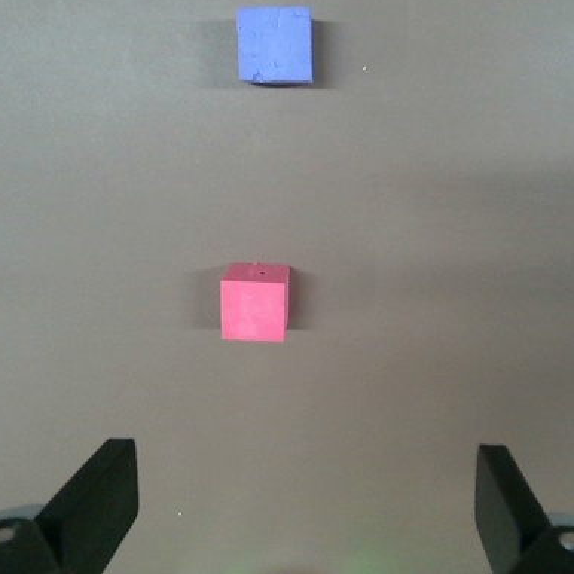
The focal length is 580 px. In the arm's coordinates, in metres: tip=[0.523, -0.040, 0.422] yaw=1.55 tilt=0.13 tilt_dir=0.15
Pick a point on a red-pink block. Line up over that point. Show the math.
Red-pink block: at (255, 289)
Going straight down, the gripper lands at: (324, 231)
Offset right in the picture ≈ -0.065 m
Offset up in the picture ≈ -0.043 m
Picture right, in the arm's axes = (cos(yaw), sin(yaw)) = (cos(1.55), sin(1.55)) = (0.021, 1.000)
Picture up, in the arm's axes = (-sin(yaw), cos(yaw)) = (-1.000, 0.021)
Move = offset right × picture right + offset up × picture up = -0.065 × (0.021, 1.000) + (-0.043) × (-1.000, 0.021) = (0.042, -0.066) m
New position = tip + move = (0.523, -0.040) + (0.042, -0.066) = (0.565, -0.106) m
Length of the move = √(0.042² + (-0.066)²) = 0.078 m
Already lined up (within 0.02 m)? 0.078 ≥ 0.02, so no
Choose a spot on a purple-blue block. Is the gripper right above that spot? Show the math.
Purple-blue block: at (274, 36)
Going straight down, the gripper lands at: (324, 231)
Offset right in the picture ≈ -0.038 m
Offset up in the picture ≈ 0.177 m
Picture right, in the arm's axes = (cos(yaw), sin(yaw)) = (cos(1.55), sin(1.55)) = (0.021, 1.000)
Picture up, in the arm's axes = (-sin(yaw), cos(yaw)) = (-1.000, 0.021)
Move = offset right × picture right + offset up × picture up = -0.038 × (0.021, 1.000) + 0.177 × (-1.000, 0.021) = (-0.178, -0.034) m
New position = tip + move = (0.523, -0.040) + (-0.178, -0.034) = (0.345, -0.074) m
Length of the move = √((-0.178)² + (-0.034)²) = 0.181 m
Lined up (within 0.02 m)? 0.181 ≥ 0.02, so no
